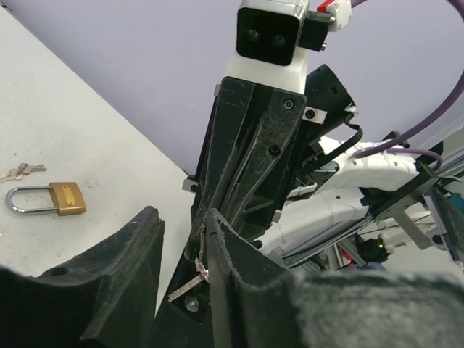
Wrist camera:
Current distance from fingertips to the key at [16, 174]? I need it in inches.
16.9 inches.
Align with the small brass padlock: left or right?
Left.
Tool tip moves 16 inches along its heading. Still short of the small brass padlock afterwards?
No.
